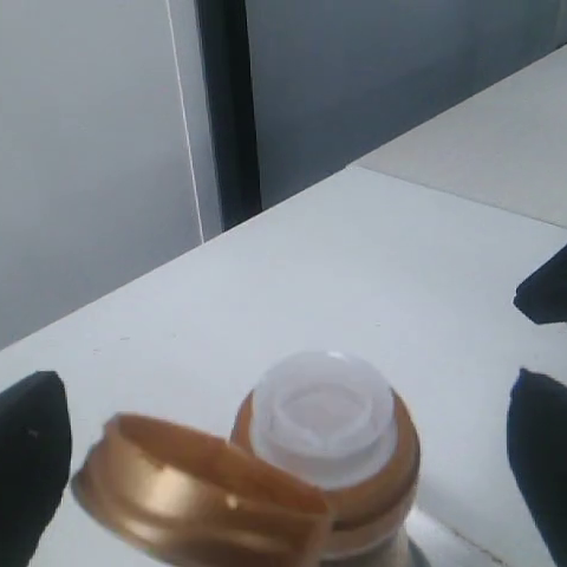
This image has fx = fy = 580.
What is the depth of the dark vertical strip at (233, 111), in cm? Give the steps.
True size ≈ 7.4 cm
Endpoints: (211, 114), (253, 110)
Apparent size = sqrt((253 - 211)^2 + (114 - 110)^2) = 42 px
Depth = focal length * true size / apparent size = 580 * 7.4 / 42 = 102.2 cm
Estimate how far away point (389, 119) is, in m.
1.338
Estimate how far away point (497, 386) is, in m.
0.443
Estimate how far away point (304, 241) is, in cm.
64.3
